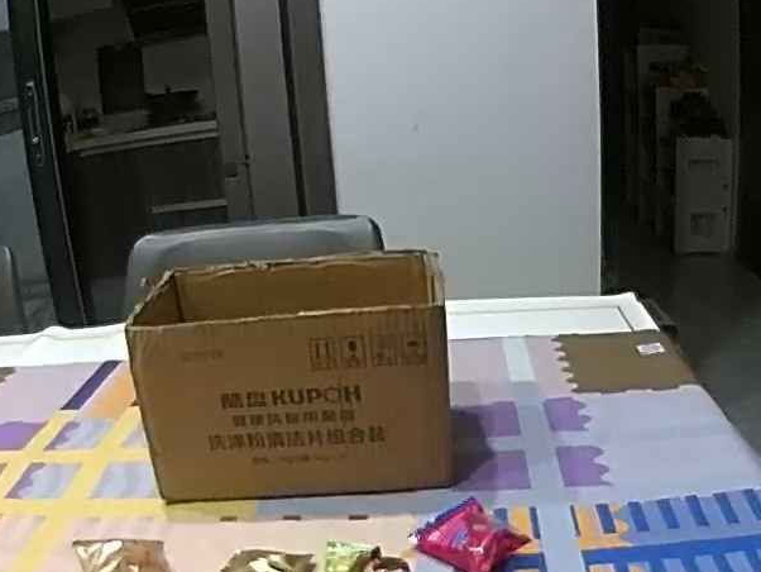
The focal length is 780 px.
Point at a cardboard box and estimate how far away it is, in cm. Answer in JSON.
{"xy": [281, 380], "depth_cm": 55.0}
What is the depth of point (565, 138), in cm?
162.0
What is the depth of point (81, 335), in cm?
100.7
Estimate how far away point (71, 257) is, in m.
1.867
